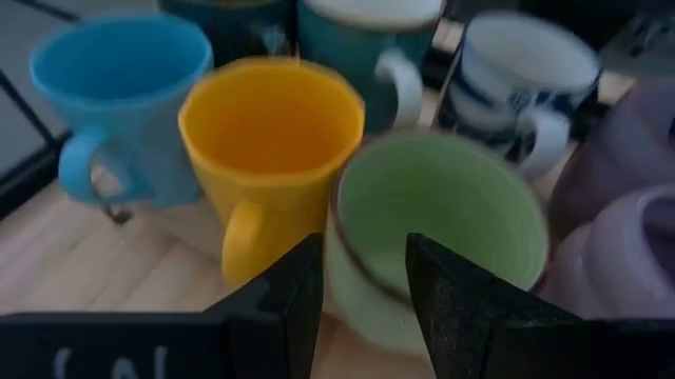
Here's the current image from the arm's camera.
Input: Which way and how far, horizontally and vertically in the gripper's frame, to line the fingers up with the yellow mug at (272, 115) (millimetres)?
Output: 52 mm left, then 29 mm up
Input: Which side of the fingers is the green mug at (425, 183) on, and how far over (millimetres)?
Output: 32 mm right
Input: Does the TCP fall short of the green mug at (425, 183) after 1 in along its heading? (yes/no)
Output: yes
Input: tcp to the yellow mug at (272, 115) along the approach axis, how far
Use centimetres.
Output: 11.7 cm
